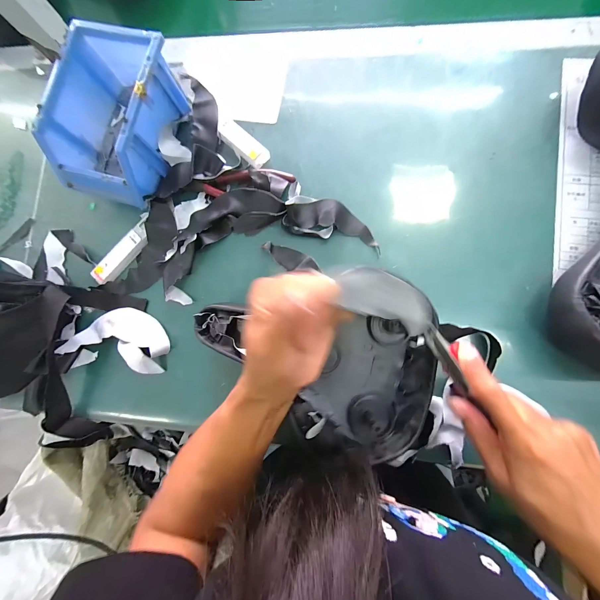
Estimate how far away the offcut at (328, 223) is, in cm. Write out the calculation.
Edges: (281, 223), (378, 245)
Physical size: about 11.9 cm
Apparent size = sqrt((378 - 281)^2 + (245 - 223)^2) = 99 px
Focal length: about 250 px
Depth = focal length * physical size / apparent size = 250 * 11.9 / 99 = 30.1 cm
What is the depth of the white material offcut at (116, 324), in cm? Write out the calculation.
Edges: (59, 346), (165, 371)
Physical size: about 13.5 cm
Apparent size = sqrt((165 - 59)^2 + (371 - 346)^2) = 109 px
Depth = focal length * physical size / apparent size = 250 * 13.5 / 109 = 31.0 cm
